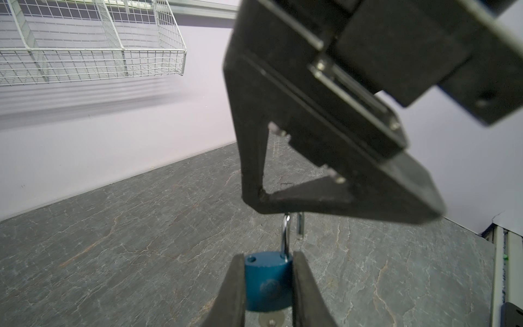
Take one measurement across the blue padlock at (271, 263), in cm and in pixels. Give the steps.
Real size ≈ 2.2 cm
Opposite edges: (244, 264), (292, 263)
Size in the image = sqrt((292 - 244)^2 + (264 - 263)^2) = 48 px
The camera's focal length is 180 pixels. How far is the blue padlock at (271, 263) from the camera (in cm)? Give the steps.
Depth = focal length * real size / size in the image = 180 * 2.2 / 48 = 8.3 cm
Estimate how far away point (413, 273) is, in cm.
34.0
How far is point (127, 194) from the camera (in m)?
0.464
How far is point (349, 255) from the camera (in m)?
0.362
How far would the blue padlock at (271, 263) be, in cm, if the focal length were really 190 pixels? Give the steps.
Depth = focal length * real size / size in the image = 190 * 2.2 / 48 = 8.7 cm
